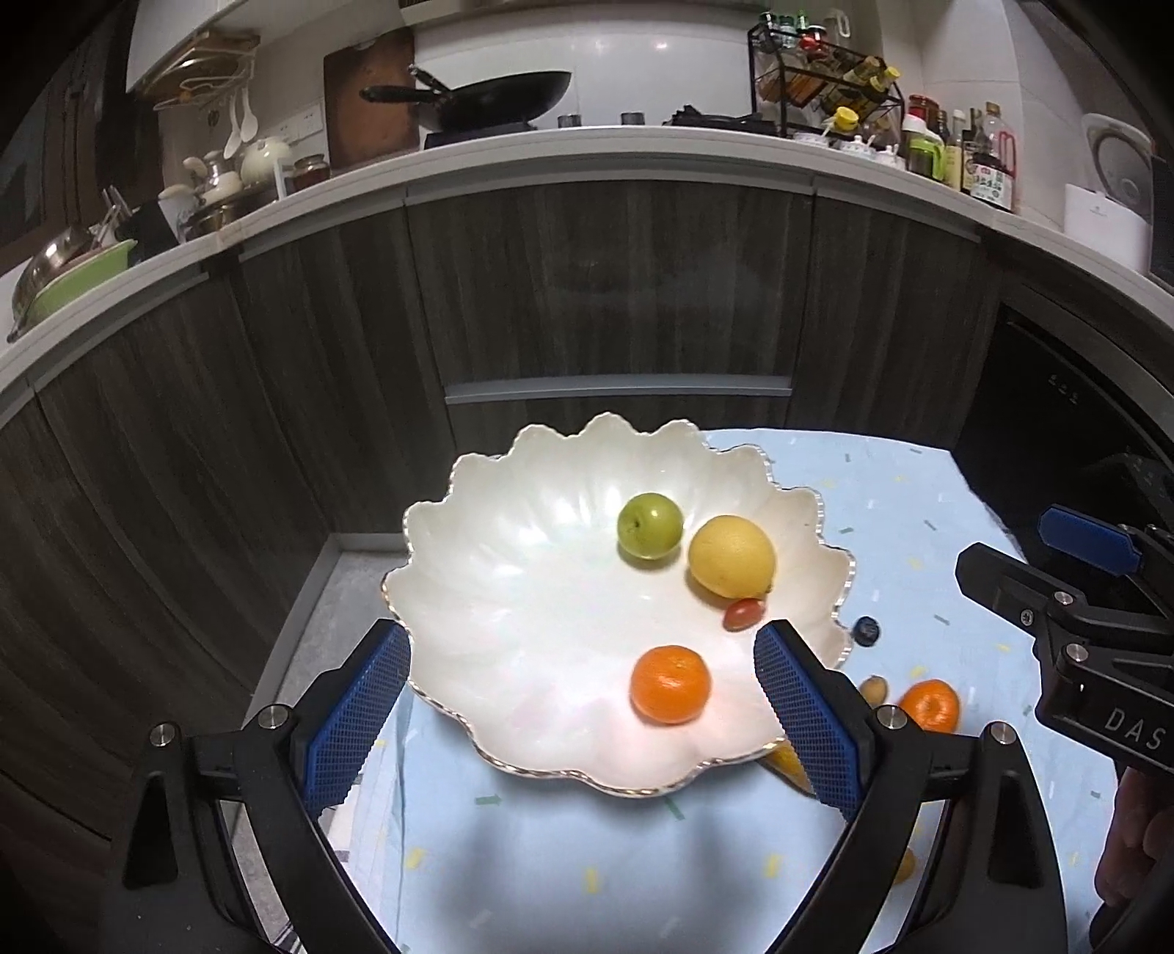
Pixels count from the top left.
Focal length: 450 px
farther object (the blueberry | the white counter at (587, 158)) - The white counter
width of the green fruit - 4.7 centimetres
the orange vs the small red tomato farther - The small red tomato
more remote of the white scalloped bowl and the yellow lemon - The white scalloped bowl
